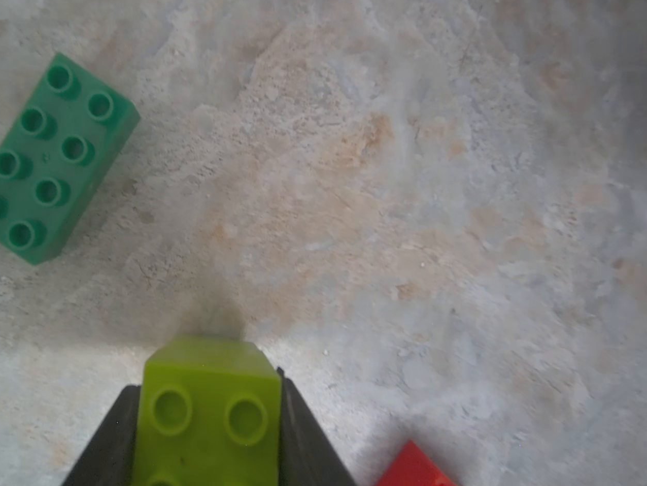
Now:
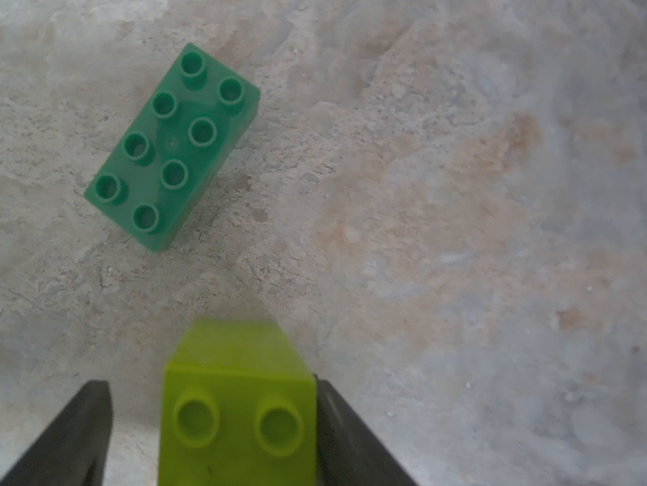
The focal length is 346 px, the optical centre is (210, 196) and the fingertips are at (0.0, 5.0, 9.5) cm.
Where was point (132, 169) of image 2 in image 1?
[6, 187]
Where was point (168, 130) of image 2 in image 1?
[42, 146]
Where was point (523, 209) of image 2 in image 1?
[374, 200]
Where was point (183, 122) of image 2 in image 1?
[55, 137]
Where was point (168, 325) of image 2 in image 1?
[64, 325]
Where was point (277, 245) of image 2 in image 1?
[164, 244]
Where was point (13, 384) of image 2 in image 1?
out of view
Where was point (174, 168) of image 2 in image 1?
[48, 185]
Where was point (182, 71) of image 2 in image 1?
[49, 86]
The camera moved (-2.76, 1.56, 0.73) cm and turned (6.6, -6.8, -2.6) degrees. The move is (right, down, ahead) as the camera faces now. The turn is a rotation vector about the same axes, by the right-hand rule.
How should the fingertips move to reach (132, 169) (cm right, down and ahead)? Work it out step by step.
In image 1: (6, 187)
Lens distortion: small
Corrected for the turn = (6, 187) rotated by (-6.6, 6.8, 2.6) degrees = (57, 218)
Shift in x = 57 - 132 = -75 px
Pixels from centre = 57 - 210 = -153 px
Depth = (focal length · move right - pixels from centre · move ahead) / shift = (346 · (-2.76) - (-153) · 0.73) / (-75) = (-954.96 - (-111.69)) / (-75) = -843.27 / (-75) = 11.2 cm
Right of the camera = (x - centre x) · depth / focal length = (132 - 210) · 11.2 / 346 = -2.5 cm
Down from the camera = (y - centre y) · depth / focal length = (169 - 196) · 11.2 / 346 = -0.9 cm
Offset = (right, down, depth) - fingertips = (-2.5, -0.9, 11.2) - (0.0, 5.0, 9.5) = (-2.5, -5.9, 1.7) cm
Between the fingers? no
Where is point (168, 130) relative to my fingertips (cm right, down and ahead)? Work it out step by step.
In image 1: (42, 146)
Lens distortion: small
Corrected for the turn = (42, 146) rotated by (-6.6, 6.8, 2.6) degrees = (93, 181)
Shift in x = 93 - 168 = -75 px
Pixels from centre = 93 - 210 = -117 px
Depth = (focal length · move right - pixels from centre · move ahead) / shift = (346 · (-2.76) - (-117) · 0.73) / (-75) = (-954.96 - (-85.41)) / (-75) = -869.55 / (-75) = 11.6 cm
Right of the camera = (x - centre x) · depth / focal length = (168 - 210) · 11.6 / 346 = -1.4 cm
Down from the camera = (y - centre y) · depth / focal length = (130 - 196) · 11.6 / 346 = -2.2 cm
Offset = (right, down, depth) - fingertips = (-1.4, -2.2, 11.6) - (0.0, 5.0, 9.5) = (-1.4, -7.2, 2.1) cm
Between the fingers? no
